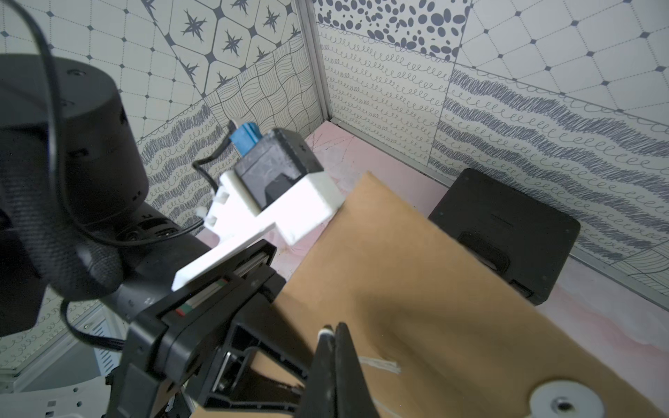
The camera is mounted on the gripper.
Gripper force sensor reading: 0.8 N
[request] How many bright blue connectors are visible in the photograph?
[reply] One blue connector.
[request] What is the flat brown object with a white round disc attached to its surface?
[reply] It is a brown paper envelope with a button fastening.
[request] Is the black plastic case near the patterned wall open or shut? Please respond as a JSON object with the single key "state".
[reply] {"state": "shut"}
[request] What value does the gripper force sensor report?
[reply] 0.8 N
[request] ok so the point at [400, 226] and the black plastic case at [507, 231], which one is further away from the camera in this shot
[reply] black plastic case at [507, 231]
[request] depth from camera for the small white round button at [565, 402]
Give it in inches.
[reply] 3.8
